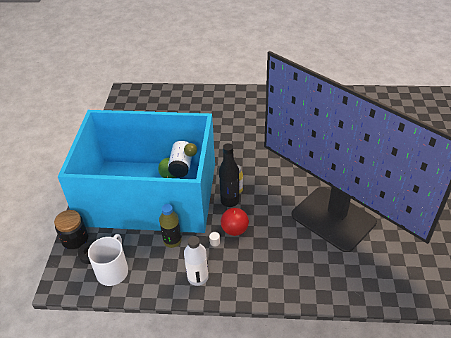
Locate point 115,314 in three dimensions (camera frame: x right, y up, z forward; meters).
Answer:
(-0.451, -0.595, 2.050)

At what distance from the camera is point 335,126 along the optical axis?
1.313m

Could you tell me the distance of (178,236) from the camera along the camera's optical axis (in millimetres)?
1463

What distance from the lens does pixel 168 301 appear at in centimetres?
135.5

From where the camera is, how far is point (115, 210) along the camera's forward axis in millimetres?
1477

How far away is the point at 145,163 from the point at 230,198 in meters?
0.359

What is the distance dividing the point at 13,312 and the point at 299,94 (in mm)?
1520

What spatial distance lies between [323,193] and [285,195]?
0.119 meters

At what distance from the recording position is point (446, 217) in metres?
1.529

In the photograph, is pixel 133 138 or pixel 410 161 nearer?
pixel 410 161

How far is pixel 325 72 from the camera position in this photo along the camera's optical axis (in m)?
3.225

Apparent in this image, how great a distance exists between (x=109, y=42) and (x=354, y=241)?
104.72 inches

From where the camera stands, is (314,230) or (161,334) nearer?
(314,230)

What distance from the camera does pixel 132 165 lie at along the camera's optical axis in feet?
5.672

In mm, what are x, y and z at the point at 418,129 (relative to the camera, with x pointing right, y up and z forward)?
(435, 90, 1131)

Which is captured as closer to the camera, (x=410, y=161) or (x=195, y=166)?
(x=410, y=161)

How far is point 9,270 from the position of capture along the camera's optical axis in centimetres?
221.8
